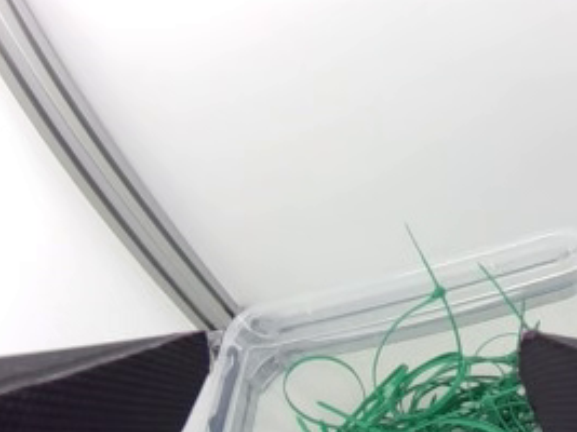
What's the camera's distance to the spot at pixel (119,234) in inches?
19.1 in
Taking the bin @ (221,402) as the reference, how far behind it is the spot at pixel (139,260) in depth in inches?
6.0 in
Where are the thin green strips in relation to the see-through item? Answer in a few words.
Inside the clear container
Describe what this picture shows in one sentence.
Dark gripper fingers reach in from the edges near a clear plastic container holding a tangle of green zip ties, with a grey metal rail on a white surface at the left.
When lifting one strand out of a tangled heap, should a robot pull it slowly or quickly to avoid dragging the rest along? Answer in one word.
Slowly
